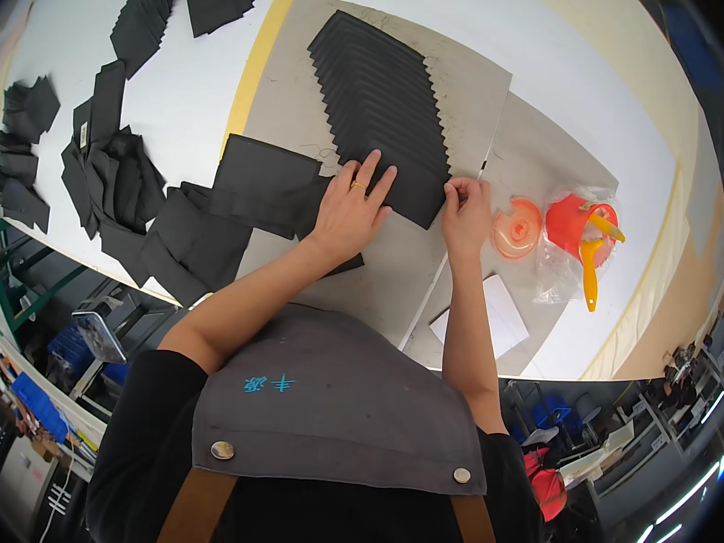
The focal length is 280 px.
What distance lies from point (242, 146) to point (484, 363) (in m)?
0.468

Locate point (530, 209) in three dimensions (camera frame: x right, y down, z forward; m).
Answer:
(0.300, -0.108, 0.421)

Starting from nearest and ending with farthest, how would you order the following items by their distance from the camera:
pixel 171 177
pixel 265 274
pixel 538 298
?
pixel 265 274 < pixel 171 177 < pixel 538 298

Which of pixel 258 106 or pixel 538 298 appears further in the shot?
pixel 538 298

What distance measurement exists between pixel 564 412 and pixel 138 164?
335.4 cm

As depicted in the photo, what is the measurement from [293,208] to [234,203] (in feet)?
0.316

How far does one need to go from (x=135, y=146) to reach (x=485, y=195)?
0.574 metres

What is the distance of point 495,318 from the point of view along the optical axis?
51.4cm

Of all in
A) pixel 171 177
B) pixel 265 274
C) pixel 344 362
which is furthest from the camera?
pixel 171 177

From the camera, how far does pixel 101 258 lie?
1.301 feet

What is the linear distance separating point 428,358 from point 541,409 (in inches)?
81.65

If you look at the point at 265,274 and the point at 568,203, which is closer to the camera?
the point at 265,274

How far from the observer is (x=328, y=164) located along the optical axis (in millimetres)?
381

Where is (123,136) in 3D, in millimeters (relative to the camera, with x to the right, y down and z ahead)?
(-410, -235, 305)

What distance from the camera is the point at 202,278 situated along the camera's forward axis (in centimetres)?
42.4

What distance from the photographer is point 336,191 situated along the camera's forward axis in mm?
351

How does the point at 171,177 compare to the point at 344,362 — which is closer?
the point at 344,362

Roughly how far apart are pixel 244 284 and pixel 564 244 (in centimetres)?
47.0

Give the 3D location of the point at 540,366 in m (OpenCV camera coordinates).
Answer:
(0.487, 0.259, 0.613)

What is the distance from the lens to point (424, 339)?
0.523 metres

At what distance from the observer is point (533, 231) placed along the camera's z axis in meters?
0.437

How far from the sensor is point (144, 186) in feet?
1.163

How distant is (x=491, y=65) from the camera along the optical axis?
1.046ft
